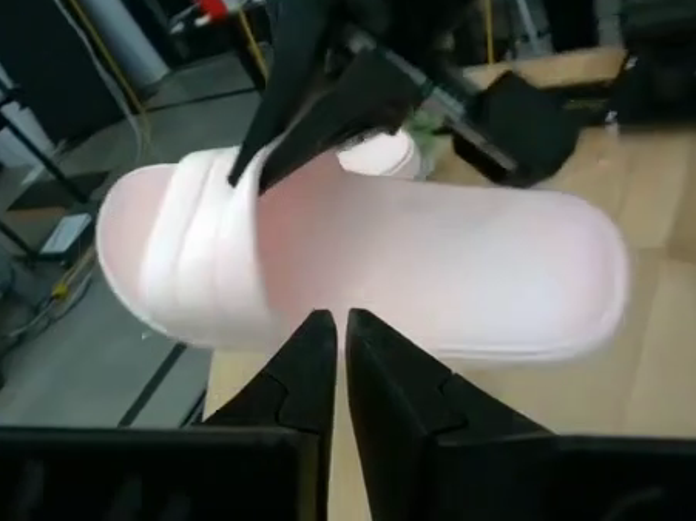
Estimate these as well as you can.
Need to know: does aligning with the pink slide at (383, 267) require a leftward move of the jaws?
no

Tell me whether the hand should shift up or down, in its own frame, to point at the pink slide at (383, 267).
down

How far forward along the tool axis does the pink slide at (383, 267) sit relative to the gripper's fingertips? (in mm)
104

